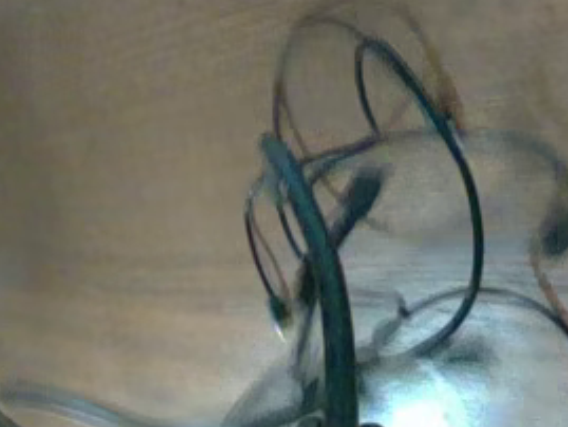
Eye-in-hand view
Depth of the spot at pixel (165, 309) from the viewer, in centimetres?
About 56.4 centimetres
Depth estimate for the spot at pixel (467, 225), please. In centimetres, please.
About 32.5 centimetres
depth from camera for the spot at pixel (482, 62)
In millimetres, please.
About 299 millimetres
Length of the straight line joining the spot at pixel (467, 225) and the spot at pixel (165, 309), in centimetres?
About 30.9 centimetres
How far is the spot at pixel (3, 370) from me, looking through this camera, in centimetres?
About 91.2 centimetres
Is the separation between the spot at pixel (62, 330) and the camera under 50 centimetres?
Nope
